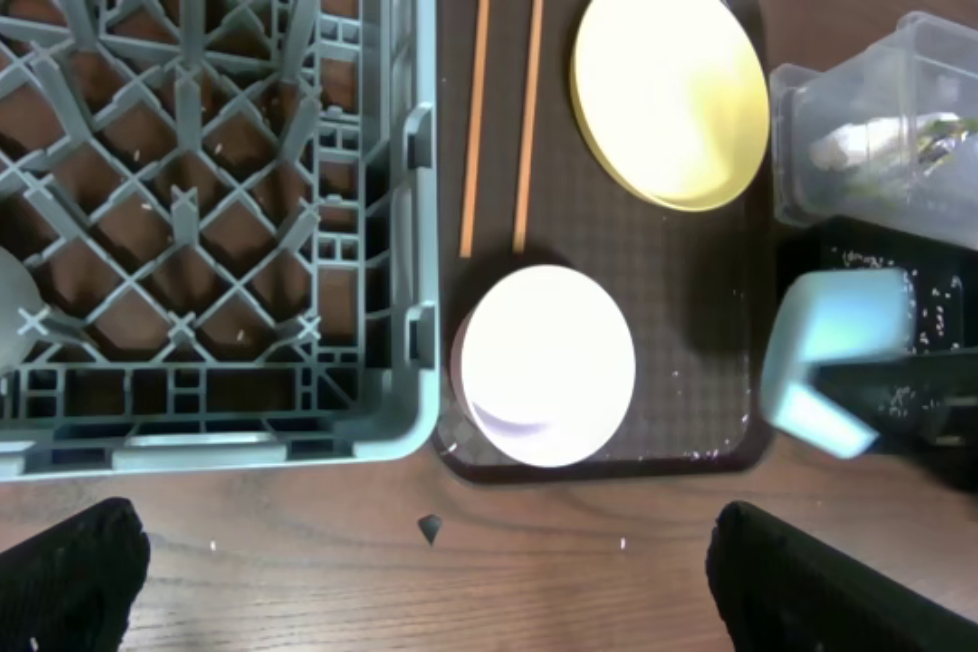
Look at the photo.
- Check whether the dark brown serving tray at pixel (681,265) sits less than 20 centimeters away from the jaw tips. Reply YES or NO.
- NO.
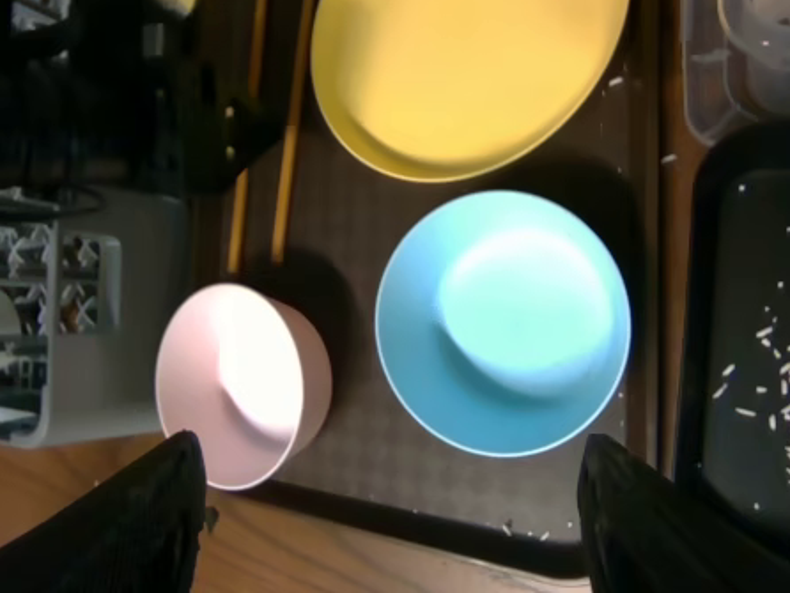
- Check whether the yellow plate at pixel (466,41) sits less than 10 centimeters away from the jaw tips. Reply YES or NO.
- NO.
